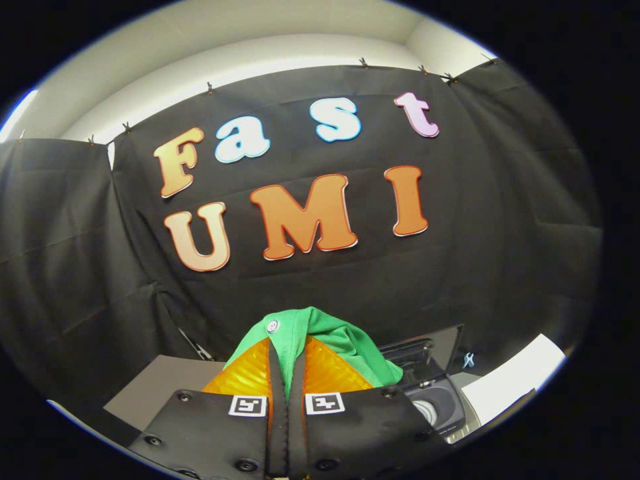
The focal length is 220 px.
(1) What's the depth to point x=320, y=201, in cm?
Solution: About 85 centimeters
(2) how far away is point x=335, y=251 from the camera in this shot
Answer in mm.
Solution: About 888 millimeters
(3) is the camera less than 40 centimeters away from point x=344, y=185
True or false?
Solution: False
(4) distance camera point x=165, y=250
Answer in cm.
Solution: About 88 centimeters
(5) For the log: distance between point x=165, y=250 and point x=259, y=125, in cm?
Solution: About 82 centimeters
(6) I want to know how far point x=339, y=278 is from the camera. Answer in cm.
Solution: About 91 centimeters
